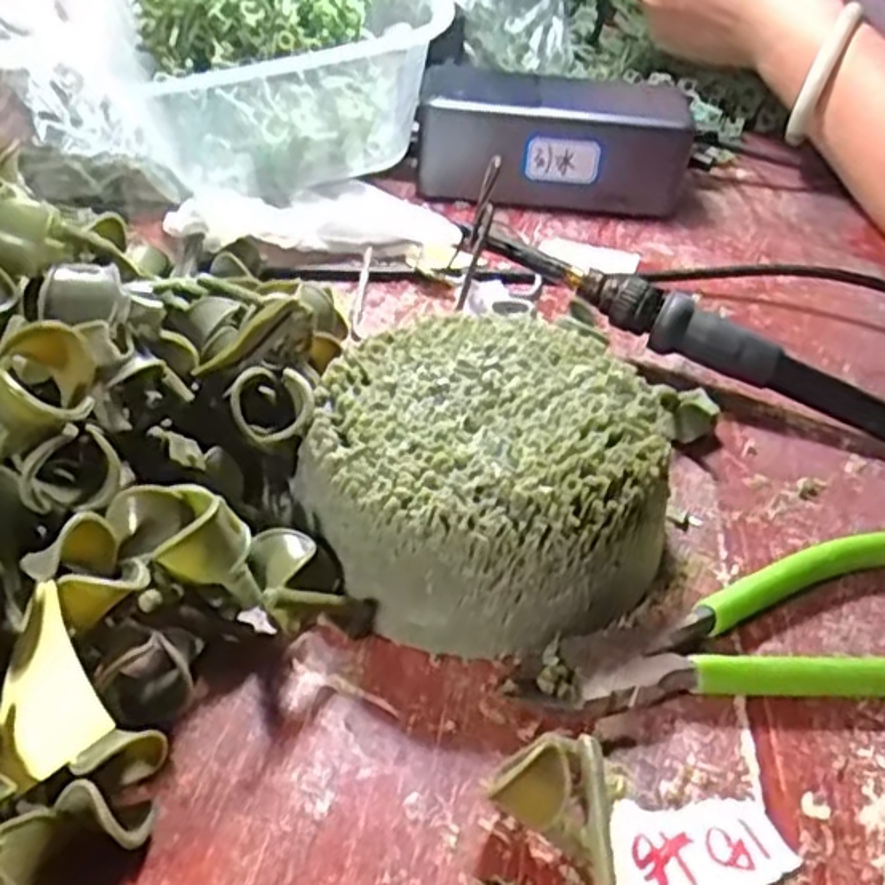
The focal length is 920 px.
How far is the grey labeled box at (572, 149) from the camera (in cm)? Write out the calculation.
Edges: (419, 126), (691, 154)
Real size ≈ 13.4 cm
Size in pixels = √((691 - 419)² + (154 - 126)²) = 273 px
Depth = focal length · real size / size in pixels = 920 · 13.4 / 273 = 45.2 cm
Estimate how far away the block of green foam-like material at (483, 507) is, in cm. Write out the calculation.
Edges: (293, 487), (670, 487)
Real size ≈ 11.0 cm
Size in pixels = 670 - 293 = 377 px
Depth = focal length · real size / size in pixels = 920 · 11.0 / 377 = 26.8 cm
